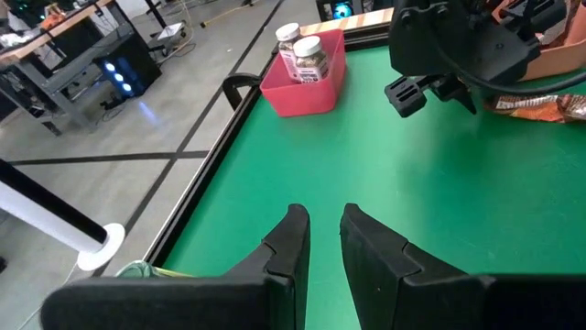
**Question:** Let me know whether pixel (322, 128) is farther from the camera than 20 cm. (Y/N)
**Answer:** Y

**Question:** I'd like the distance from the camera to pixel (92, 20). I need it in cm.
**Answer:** 340.8 cm

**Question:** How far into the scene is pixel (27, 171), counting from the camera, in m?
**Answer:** 3.001 m

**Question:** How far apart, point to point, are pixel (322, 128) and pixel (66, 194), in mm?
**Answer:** 2767 mm

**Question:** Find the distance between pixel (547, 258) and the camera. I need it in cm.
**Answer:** 26.8 cm

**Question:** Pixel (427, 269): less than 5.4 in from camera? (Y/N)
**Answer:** Y

